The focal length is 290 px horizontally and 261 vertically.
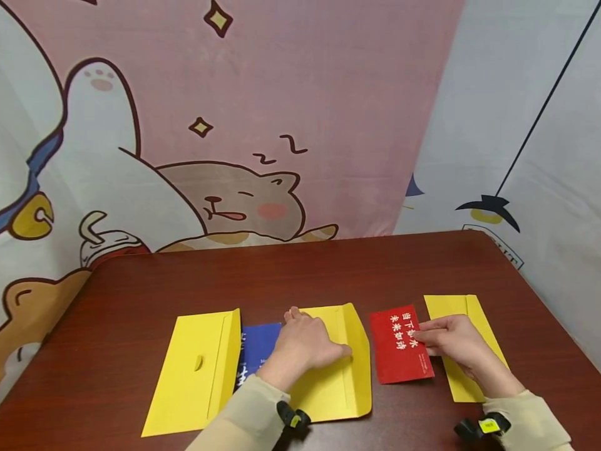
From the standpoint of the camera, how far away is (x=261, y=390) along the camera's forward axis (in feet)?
1.258

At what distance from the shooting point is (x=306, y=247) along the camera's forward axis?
2.539ft

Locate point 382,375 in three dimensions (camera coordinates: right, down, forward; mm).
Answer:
(139, 279, 483)

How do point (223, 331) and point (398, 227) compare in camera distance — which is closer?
point (223, 331)

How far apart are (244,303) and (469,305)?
467 millimetres

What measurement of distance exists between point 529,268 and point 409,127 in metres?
0.454

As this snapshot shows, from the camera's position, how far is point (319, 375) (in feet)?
1.622

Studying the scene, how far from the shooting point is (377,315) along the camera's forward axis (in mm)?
575

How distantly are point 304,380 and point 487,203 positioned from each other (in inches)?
23.84

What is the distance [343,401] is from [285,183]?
45.0 cm

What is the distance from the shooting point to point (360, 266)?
70.6 centimetres

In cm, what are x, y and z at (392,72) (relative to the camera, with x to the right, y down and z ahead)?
(15.0, -27.8, 47.2)

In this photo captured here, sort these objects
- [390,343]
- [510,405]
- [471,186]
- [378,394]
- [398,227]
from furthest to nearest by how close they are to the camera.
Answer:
[398,227], [471,186], [390,343], [378,394], [510,405]

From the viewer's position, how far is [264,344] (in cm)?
56.9

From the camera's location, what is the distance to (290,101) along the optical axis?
501mm

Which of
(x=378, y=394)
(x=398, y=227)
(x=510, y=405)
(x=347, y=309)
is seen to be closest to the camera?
(x=510, y=405)

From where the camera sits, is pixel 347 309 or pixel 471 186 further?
pixel 471 186

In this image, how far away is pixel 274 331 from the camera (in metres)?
0.588

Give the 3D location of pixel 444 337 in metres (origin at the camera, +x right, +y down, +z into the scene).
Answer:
(0.228, 0.197, 0.449)

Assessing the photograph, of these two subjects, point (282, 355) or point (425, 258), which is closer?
point (282, 355)

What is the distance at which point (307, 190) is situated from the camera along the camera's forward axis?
0.646m

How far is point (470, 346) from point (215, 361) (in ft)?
1.420

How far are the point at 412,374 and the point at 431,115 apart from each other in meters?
0.510
